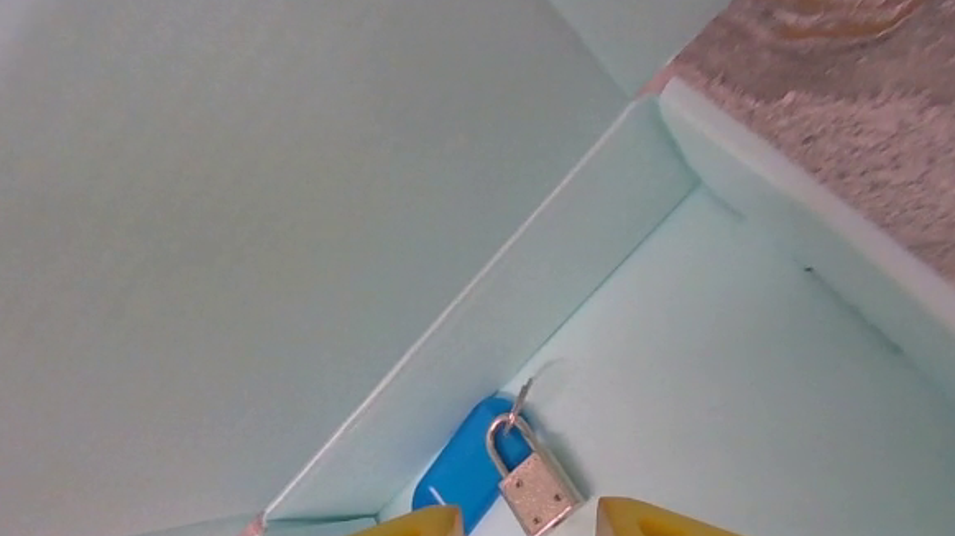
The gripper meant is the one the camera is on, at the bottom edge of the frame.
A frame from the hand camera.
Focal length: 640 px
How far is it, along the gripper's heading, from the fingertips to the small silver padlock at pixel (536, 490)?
That'd be 0.060 m.
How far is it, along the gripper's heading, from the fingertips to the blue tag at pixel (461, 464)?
That'd be 0.076 m.
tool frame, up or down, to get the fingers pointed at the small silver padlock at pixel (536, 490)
Shift down.
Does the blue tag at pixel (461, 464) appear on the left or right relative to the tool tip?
Looks like left.
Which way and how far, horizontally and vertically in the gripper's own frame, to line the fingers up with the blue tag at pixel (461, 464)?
It's 0.019 m left and 0.051 m down.
